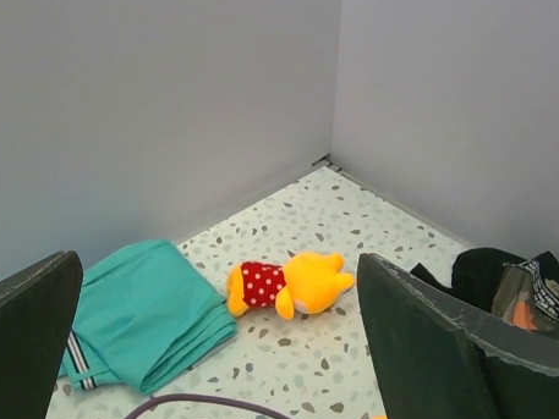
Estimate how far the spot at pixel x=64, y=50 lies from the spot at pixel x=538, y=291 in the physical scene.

804 millimetres

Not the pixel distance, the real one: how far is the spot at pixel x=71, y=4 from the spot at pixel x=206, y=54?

246 millimetres

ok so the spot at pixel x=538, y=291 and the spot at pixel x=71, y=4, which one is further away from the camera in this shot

the spot at pixel x=538, y=291

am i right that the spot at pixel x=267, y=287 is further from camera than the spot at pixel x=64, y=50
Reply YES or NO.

YES

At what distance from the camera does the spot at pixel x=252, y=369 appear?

730 millimetres

